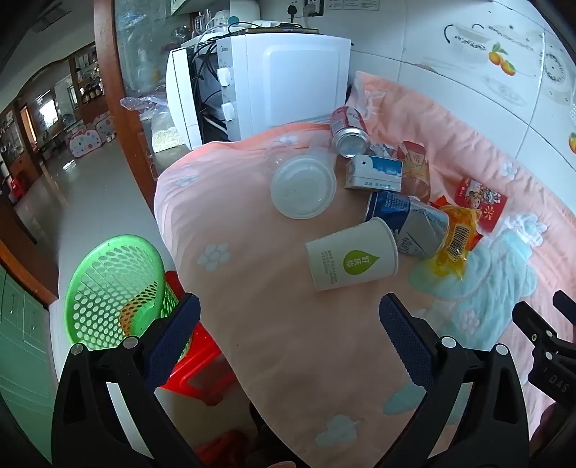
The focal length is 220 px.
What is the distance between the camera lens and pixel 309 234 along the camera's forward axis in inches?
12.66

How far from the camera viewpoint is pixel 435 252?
257 millimetres

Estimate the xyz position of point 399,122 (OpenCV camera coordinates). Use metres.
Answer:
(0.272, -0.273, 0.459)

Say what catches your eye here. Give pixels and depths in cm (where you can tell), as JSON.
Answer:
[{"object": "pink towel", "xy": [259, 288], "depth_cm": 26.5}, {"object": "red soda can", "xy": [349, 131], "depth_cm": 34.7}, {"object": "clear plastic container", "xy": [304, 187]}, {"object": "brown drink bottle", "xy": [415, 169], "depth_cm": 33.3}, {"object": "crumpled yellow wrapper", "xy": [453, 241], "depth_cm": 23.5}, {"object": "white microwave", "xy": [280, 79], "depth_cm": 38.7}]

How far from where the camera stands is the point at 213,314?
0.818 feet

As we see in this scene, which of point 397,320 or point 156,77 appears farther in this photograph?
point 156,77

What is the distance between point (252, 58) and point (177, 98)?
183 millimetres

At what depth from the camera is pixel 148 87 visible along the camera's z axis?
2.706 feet

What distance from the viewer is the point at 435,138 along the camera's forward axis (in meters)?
0.404

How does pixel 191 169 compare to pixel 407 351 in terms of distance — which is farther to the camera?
pixel 191 169

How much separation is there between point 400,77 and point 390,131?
159mm

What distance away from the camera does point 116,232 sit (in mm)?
1397

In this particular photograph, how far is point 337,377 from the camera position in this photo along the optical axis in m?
0.192

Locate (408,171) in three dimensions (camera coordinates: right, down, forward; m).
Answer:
(0.201, -0.104, 0.333)

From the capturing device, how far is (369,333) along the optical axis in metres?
0.226

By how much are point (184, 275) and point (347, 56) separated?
1.995 feet

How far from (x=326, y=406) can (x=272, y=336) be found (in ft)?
0.325

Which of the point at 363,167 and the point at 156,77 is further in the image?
the point at 156,77
